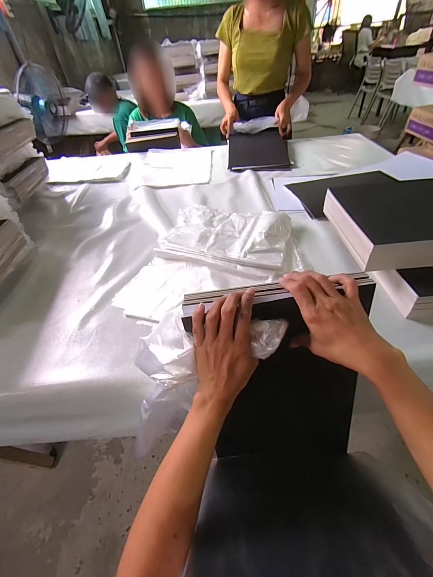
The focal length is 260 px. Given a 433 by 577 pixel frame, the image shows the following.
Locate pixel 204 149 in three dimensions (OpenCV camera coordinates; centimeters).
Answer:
(-5.9, -65.7, 123.3)

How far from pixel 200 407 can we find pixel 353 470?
0.897 feet

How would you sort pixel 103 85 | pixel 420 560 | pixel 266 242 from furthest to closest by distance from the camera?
pixel 103 85
pixel 266 242
pixel 420 560

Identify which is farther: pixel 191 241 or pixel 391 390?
pixel 191 241

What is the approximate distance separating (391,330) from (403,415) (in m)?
0.29

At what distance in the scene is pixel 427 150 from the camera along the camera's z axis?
5.382 ft

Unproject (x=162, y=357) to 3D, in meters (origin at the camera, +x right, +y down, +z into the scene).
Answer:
(-0.074, 0.094, 0.355)

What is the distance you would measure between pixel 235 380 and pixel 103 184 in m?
1.03

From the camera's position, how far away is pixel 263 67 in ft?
3.68

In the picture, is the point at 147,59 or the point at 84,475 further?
the point at 147,59

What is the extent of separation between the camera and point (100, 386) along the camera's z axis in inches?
17.85

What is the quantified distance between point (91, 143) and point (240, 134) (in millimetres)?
1669

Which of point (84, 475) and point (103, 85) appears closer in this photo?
point (84, 475)

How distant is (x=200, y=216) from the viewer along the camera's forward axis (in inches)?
30.96

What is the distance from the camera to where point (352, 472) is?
394 millimetres

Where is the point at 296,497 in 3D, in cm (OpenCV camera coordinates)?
(10.5, 27.4, 34.1)

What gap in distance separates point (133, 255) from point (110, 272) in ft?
0.26

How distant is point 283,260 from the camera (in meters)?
0.63

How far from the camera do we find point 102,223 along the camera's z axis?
848 mm

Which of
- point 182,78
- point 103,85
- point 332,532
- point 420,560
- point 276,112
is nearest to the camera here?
point 420,560

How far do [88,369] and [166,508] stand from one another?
0.28m

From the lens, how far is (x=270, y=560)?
0.816 feet

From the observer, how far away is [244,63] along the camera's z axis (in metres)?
1.15
